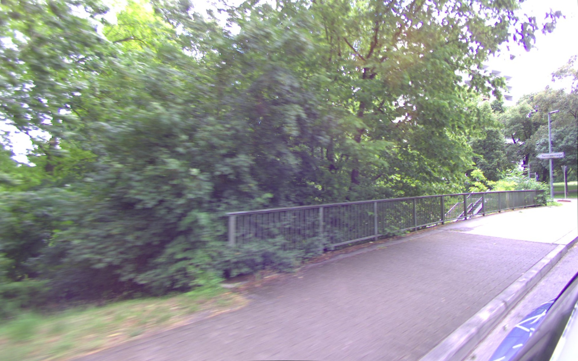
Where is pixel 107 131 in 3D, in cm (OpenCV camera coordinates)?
(-283, -70, 478)

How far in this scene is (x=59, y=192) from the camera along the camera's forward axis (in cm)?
709

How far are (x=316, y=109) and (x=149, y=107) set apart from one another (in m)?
2.82

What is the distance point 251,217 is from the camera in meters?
5.28

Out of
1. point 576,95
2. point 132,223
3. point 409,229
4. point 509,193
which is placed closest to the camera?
point 132,223

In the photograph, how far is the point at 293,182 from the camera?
22.6 ft

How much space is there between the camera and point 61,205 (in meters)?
5.97

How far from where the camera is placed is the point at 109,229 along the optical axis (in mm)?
5132

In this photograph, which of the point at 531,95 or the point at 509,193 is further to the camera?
the point at 531,95

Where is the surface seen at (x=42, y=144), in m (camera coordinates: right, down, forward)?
(-11.50, -1.49, 14.17)

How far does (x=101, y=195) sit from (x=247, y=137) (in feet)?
10.9

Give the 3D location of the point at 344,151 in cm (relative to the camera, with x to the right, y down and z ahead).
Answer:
(126, -52, 636)

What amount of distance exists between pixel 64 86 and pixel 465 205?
41.5ft

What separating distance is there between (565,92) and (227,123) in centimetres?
4919

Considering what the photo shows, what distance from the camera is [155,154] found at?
184 inches

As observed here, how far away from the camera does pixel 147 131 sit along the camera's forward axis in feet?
16.5

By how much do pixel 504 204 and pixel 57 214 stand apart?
16.7m

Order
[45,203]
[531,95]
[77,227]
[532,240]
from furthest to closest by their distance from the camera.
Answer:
[531,95]
[532,240]
[45,203]
[77,227]

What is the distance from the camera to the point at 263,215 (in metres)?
5.27

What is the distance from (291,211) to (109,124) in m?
3.58

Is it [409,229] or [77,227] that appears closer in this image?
[77,227]

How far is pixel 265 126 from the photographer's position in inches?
204

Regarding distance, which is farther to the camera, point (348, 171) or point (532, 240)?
point (348, 171)
